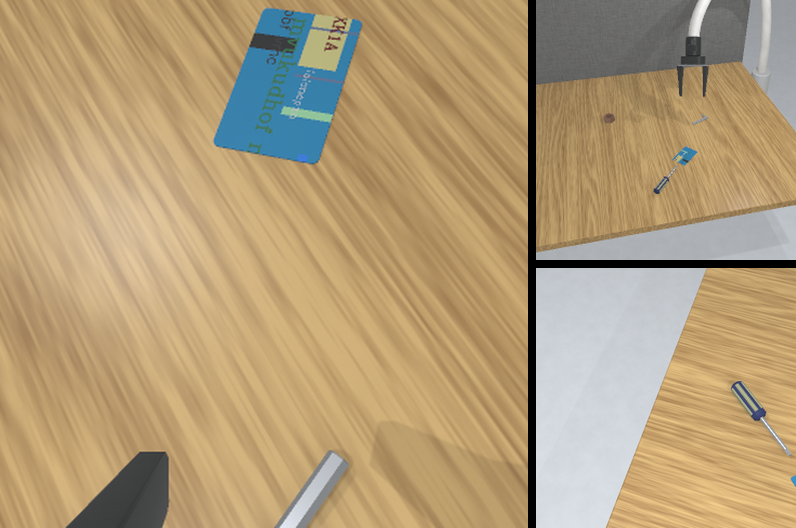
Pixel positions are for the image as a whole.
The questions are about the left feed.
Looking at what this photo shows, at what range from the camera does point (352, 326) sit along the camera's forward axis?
301mm

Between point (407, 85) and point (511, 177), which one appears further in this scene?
point (407, 85)

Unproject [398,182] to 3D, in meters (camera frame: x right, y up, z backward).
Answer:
(0.061, 0.037, -0.323)

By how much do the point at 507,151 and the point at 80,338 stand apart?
0.691ft

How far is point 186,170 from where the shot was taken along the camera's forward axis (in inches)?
13.68

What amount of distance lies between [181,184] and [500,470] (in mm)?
192

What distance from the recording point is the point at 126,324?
12.68 inches

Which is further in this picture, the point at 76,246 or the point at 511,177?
the point at 76,246

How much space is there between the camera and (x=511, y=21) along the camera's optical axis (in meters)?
0.345

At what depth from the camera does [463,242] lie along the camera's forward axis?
30.6 centimetres

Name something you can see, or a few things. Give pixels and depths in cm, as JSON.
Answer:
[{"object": "card", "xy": [289, 85], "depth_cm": 35.4}]

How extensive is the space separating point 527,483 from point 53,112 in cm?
28.7

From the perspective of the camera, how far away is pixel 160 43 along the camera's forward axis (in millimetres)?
382

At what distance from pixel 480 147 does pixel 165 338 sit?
0.167 metres

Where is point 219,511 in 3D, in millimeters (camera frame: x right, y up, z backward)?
(-18, -98, -283)

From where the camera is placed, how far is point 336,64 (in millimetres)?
354

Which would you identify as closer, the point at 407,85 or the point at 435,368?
the point at 435,368

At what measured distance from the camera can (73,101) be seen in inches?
14.84
